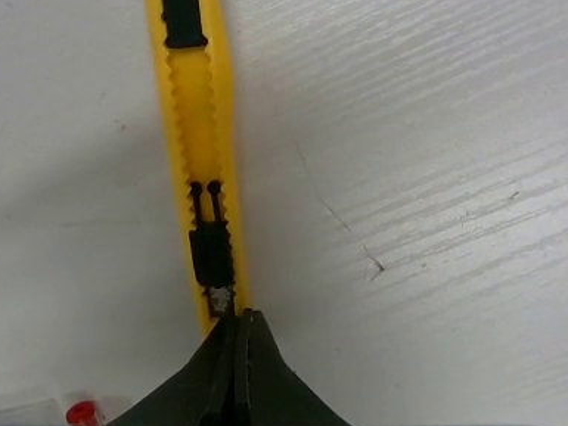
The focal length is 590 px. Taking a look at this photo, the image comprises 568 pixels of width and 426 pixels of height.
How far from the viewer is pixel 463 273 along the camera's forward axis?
15.3cm

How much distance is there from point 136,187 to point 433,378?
0.318 feet

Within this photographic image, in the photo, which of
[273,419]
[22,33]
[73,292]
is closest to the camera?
[273,419]

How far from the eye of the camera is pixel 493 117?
139 mm

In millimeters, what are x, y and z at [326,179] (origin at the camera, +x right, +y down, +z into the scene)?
(10, -8, 144)

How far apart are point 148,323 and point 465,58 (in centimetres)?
10.4

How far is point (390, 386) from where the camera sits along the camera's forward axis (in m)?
0.164

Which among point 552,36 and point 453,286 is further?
point 453,286

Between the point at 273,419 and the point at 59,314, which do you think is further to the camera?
the point at 59,314

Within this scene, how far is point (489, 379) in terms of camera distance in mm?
164

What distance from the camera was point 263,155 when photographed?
14.1cm

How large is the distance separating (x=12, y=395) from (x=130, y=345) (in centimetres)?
4.1

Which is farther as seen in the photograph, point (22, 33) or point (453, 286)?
point (453, 286)

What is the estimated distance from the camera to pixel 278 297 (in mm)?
154

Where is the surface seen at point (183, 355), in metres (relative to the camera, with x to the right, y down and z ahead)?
(-0.028, 0.040, 0.160)

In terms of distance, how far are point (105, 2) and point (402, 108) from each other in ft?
0.232

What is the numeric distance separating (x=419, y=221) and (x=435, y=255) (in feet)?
0.034

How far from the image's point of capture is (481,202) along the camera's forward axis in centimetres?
14.6

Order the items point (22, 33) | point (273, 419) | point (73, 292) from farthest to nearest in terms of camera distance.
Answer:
point (73, 292)
point (22, 33)
point (273, 419)

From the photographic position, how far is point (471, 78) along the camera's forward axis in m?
0.136

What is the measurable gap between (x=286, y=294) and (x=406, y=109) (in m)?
0.055

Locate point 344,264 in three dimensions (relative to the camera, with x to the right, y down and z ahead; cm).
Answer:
(1.6, 1.4, 15.1)

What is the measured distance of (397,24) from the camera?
132 mm
